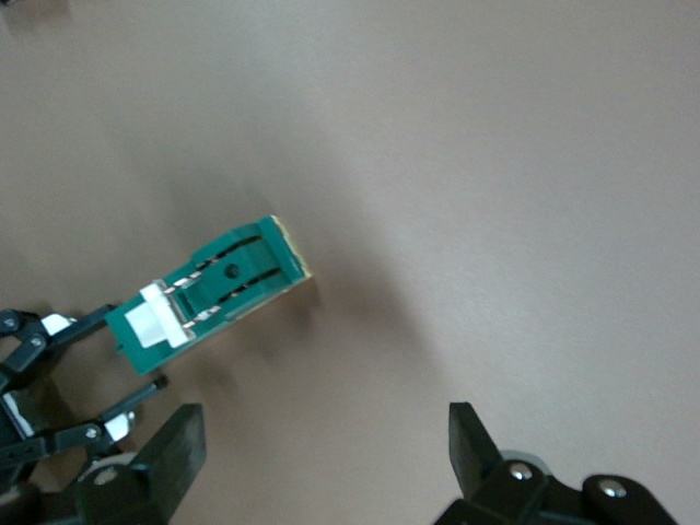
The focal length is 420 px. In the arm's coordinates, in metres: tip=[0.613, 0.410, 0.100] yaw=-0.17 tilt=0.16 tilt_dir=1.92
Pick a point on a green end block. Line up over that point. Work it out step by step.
Green end block: at (252, 265)
Going straight down, the gripper lands at: (348, 359)
Error right in the picture ≈ -0.048 m
Error up in the picture ≈ 0.061 m
Picture right, in the arm's axes = (cos(yaw), sin(yaw)) = (cos(-0.17), sin(-0.17)) = (0.986, -0.169)
Picture up, in the arm's axes = (-sin(yaw), cos(yaw)) = (0.169, 0.986)
Move = error right × picture right + error up × picture up = -0.048 × (0.986, -0.169) + 0.061 × (0.169, 0.986) = (-0.037, 0.068) m
New position = tip + move = (0.613, 0.410) + (-0.037, 0.068) = (0.576, 0.478) m
Distance to move = √((-0.037)² + 0.068²) = 0.077 m
Lined up before the move (within 0.02 m)? 0.077 ≥ 0.02, so no
